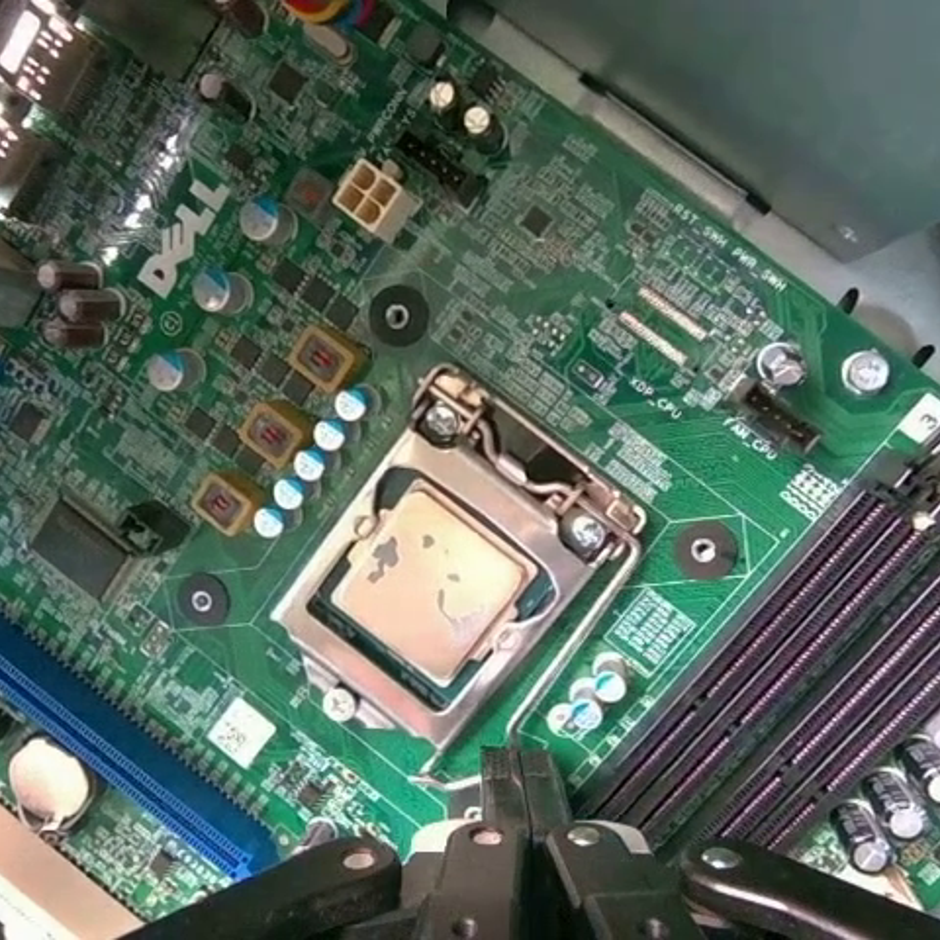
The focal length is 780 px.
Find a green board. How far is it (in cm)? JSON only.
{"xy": [527, 304], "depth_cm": 14.7}
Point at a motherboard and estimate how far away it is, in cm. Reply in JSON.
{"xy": [396, 445], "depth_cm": 14.9}
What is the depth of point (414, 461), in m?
0.149
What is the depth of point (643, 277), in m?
0.143
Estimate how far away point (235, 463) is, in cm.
16.0
